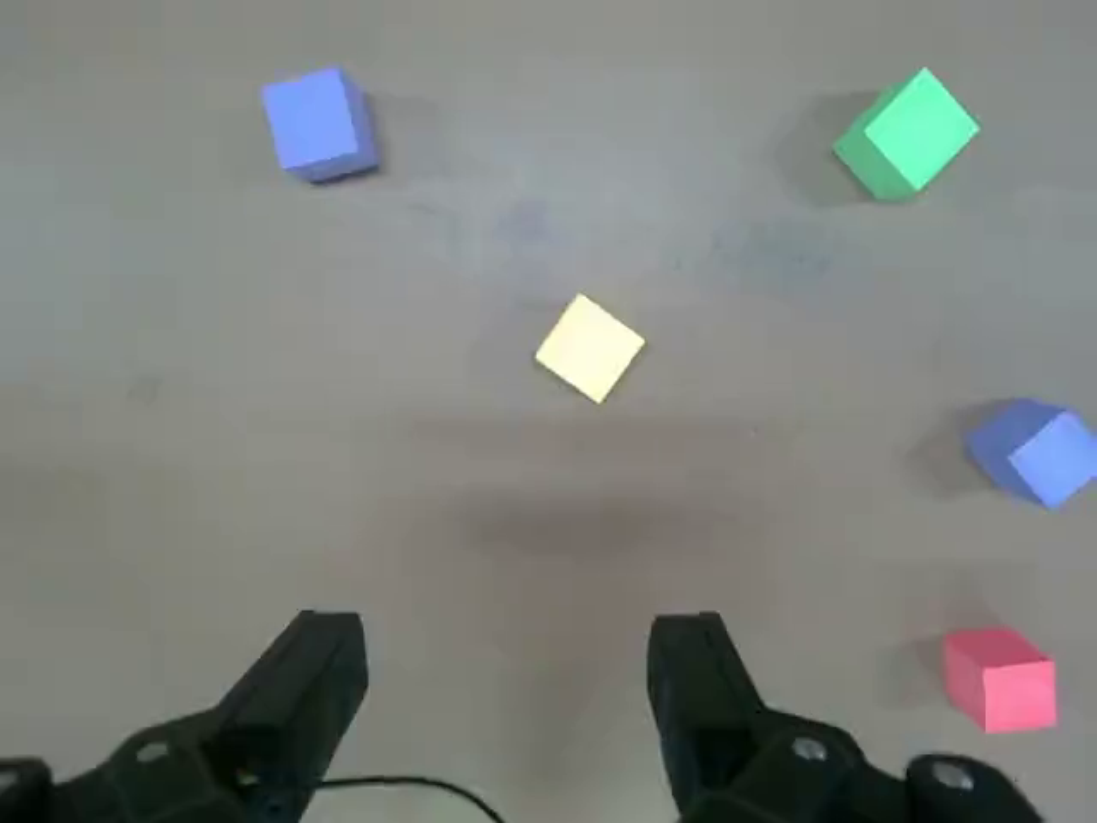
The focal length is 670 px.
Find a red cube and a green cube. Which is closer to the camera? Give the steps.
Red cube: pixel (998, 678), depth ≈ 55.6 cm
Green cube: pixel (907, 131), depth ≈ 48.2 cm
Compare the depths: 48.2 < 55.6
Answer: green cube
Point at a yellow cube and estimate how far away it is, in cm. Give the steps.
Position in the image: (592, 348)
Endpoints: (555, 325), (625, 374)
Size in the image = sqrt((625 - 555)^2 + (374 - 325)^2) = 85 px
Physical size ≈ 6.5 cm
Depth = focal length * physical size / size in the image = 670 * 6.5 / 85 = 51.2 cm
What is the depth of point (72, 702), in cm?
62.7
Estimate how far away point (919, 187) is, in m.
0.492
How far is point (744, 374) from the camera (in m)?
0.569
